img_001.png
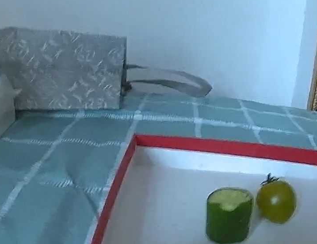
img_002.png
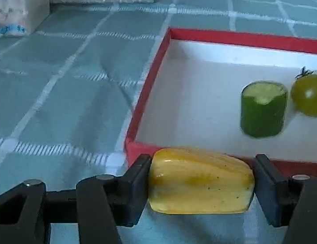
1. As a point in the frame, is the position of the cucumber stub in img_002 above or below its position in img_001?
above
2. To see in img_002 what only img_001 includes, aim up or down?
up
